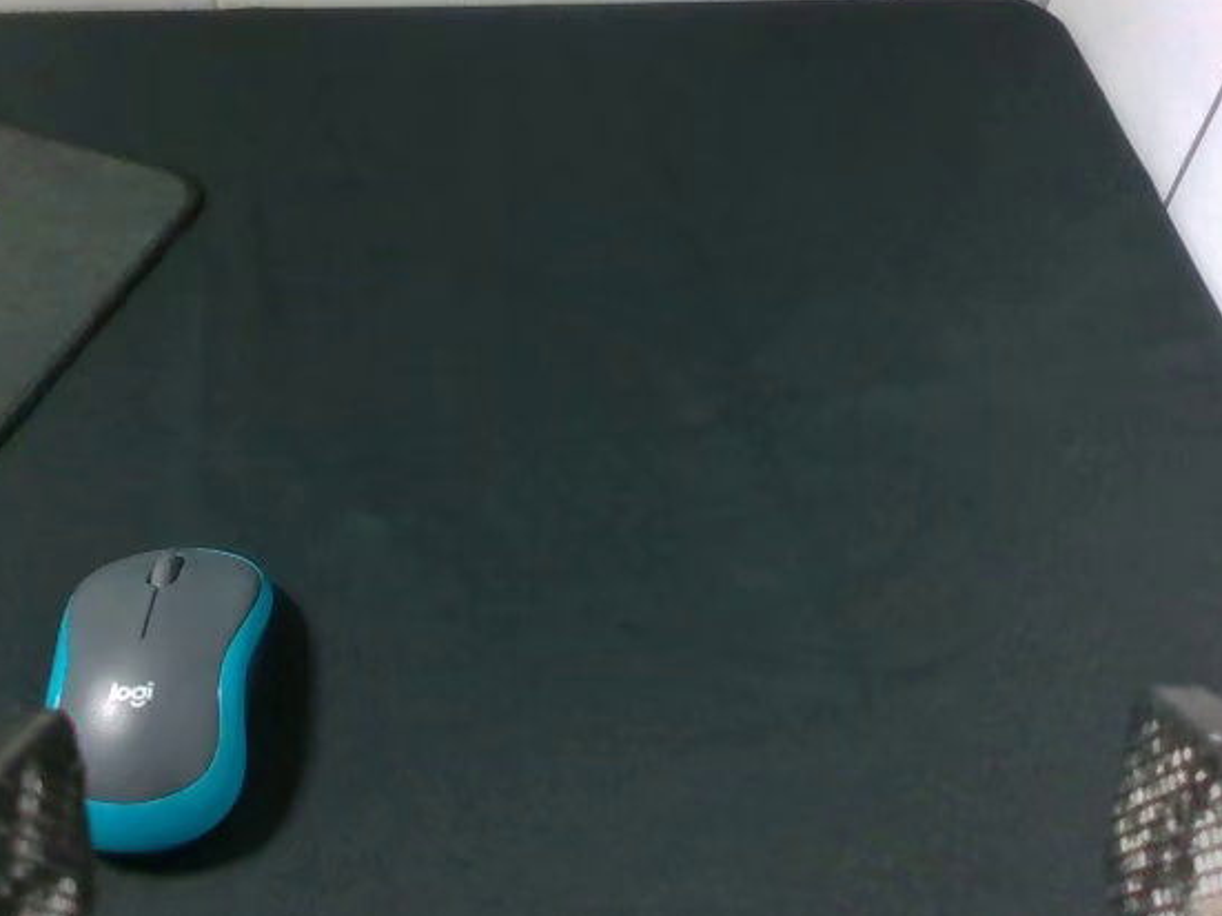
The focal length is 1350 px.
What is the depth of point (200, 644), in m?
0.375
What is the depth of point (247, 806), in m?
0.380
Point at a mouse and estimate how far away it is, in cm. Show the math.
Location: (165, 626)
Opposite edges: (127, 851), (176, 549)
Span in pixels = sqrt((176 - 127)^2 + (851 - 549)^2) = 306 px
Real span ≈ 8.7 cm
Distance = focal length * real span / span in pixels = 1350 * 8.7 / 306 = 38.4 cm
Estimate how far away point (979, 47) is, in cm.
63.2
